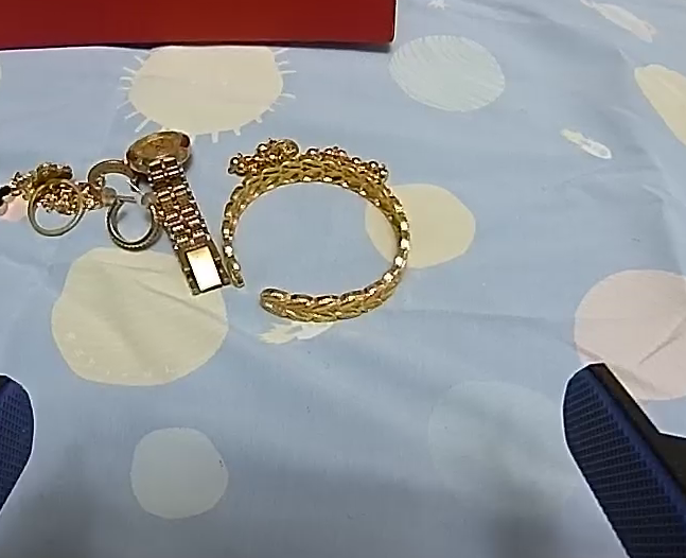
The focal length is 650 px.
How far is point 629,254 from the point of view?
0.654 feet

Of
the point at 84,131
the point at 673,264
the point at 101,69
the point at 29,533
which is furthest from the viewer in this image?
the point at 101,69

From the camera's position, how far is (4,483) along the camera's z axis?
96 mm

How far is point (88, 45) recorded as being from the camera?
255mm

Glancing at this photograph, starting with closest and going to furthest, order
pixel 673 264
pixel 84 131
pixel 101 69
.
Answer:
pixel 673 264 → pixel 84 131 → pixel 101 69

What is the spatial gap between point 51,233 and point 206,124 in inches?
2.75

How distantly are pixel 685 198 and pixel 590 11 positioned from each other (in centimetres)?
11.8

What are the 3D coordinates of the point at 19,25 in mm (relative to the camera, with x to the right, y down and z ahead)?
(-141, -107, 245)

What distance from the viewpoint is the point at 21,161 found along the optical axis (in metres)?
0.218

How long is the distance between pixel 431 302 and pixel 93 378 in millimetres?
98

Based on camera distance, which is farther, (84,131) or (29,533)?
(84,131)

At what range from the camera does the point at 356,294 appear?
0.608 ft

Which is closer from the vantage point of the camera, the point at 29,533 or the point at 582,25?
the point at 29,533

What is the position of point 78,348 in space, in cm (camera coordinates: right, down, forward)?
(-7.4, 2.1, 17.5)

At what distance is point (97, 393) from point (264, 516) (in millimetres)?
56

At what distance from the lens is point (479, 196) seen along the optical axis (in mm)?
214

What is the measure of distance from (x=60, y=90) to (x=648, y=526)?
25.0 cm

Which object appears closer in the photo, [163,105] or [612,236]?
[612,236]

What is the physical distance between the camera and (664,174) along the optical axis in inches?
8.62

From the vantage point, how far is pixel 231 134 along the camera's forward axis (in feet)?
0.746

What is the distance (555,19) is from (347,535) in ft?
0.775

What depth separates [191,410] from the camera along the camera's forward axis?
6.56 inches

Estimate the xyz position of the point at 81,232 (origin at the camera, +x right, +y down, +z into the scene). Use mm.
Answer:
(-85, -14, 200)
